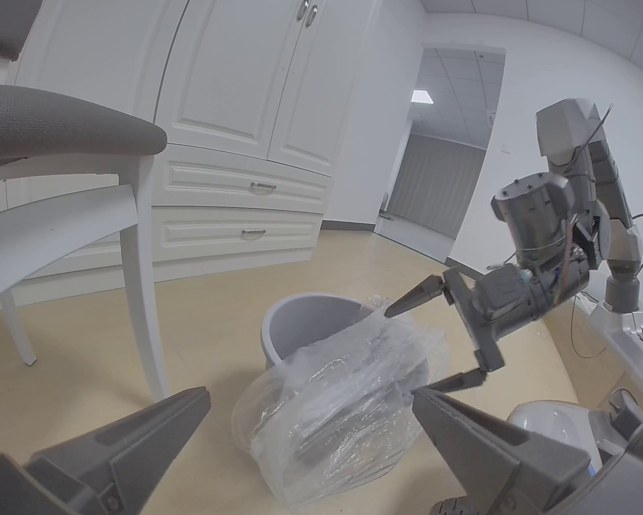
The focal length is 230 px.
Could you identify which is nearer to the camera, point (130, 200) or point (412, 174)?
point (130, 200)

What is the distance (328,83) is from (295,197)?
508mm

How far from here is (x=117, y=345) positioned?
0.377m

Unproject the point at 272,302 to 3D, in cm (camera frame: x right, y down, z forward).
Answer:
(-16.6, 15.2, 74.5)

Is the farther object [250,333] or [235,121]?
[235,121]

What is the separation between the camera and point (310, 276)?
102.7 cm

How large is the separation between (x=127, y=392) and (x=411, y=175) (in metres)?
7.047

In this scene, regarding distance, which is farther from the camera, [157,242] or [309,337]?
[157,242]

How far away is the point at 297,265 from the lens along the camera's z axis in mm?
1106

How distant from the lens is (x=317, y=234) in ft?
3.806

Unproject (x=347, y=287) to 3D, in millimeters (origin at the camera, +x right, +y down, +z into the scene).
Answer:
(117, 136, 1016)

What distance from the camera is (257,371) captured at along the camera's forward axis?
0.457m

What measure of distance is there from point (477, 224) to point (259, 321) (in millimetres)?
2215

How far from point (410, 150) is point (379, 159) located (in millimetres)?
4889

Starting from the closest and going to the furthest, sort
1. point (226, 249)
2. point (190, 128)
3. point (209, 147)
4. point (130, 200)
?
point (130, 200) → point (190, 128) → point (209, 147) → point (226, 249)

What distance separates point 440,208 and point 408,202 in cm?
88.6

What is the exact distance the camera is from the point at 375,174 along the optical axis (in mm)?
2311

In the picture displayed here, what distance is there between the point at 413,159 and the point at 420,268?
5618 millimetres

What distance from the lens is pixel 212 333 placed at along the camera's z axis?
1.720 feet

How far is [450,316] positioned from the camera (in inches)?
40.36

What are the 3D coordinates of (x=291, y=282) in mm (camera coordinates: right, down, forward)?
(-125, 103, 914)

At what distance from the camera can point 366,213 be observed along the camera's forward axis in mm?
2490

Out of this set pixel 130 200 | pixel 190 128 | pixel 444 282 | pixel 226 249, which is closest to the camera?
pixel 130 200
